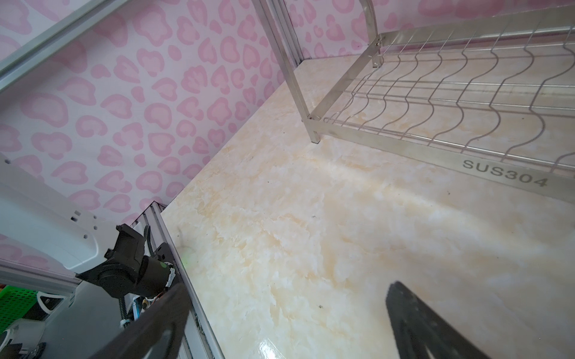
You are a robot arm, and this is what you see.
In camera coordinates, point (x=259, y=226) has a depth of 398 millimeters.
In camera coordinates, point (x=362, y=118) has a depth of 441 millimeters.
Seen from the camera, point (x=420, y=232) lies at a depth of 267 millimeters.
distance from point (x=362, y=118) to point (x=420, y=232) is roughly 260 millimeters
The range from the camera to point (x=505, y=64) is 352 millimeters.
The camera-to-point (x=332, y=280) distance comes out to 282 millimeters.
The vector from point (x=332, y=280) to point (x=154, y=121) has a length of 622 millimeters.
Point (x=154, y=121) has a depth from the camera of 592 millimeters.
